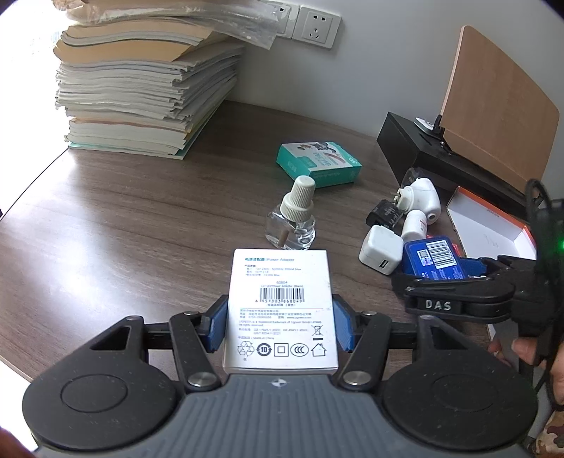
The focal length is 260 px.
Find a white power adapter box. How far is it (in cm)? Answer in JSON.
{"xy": [281, 322], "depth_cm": 13.2}
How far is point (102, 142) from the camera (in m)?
0.298
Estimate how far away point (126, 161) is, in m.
0.300
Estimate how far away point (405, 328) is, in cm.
9.4
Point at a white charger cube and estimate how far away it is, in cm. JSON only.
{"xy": [382, 247], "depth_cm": 25.2}
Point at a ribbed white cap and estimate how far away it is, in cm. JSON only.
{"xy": [296, 207], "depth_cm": 21.9}
